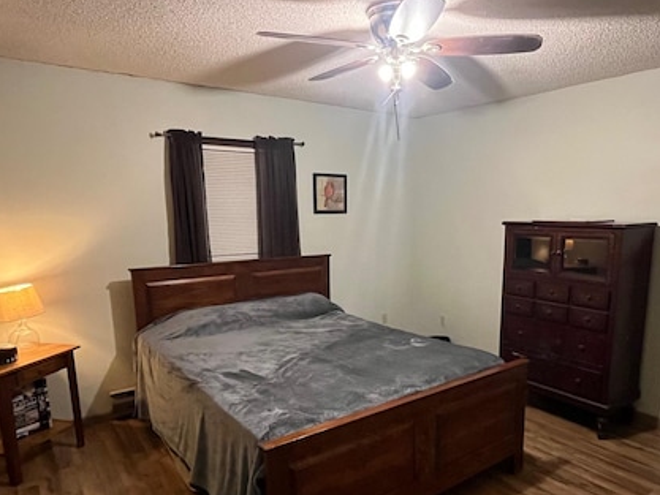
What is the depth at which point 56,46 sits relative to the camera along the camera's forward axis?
3.04m

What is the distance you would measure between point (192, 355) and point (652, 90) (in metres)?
3.49

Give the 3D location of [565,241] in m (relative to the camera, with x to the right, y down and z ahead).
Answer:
(1.68, -0.04, 3.16)

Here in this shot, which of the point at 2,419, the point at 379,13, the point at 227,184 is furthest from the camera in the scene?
the point at 227,184

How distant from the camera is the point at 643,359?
311 cm

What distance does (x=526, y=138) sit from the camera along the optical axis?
3.91 metres

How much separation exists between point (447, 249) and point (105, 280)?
3.08 metres

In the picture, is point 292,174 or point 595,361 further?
point 292,174

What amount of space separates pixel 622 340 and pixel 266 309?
2.63m

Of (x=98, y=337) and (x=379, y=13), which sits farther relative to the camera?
(x=98, y=337)

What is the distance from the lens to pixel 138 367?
345 cm

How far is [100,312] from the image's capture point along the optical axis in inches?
140

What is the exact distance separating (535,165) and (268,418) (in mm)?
3097

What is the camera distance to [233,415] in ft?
6.68

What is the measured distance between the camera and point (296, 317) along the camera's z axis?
12.5ft

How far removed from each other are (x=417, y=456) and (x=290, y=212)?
2.59 meters

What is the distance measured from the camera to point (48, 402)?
10.6 feet

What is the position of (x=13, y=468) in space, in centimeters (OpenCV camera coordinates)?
(-177, 126, 268)

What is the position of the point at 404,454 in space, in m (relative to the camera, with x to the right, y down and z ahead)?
(0.36, 1.00, 2.11)

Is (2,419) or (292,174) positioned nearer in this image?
(2,419)

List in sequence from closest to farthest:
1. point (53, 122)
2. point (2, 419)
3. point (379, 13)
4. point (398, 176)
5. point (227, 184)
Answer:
point (379, 13)
point (2, 419)
point (53, 122)
point (227, 184)
point (398, 176)

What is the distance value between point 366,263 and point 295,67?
2157 millimetres

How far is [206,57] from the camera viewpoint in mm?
3170
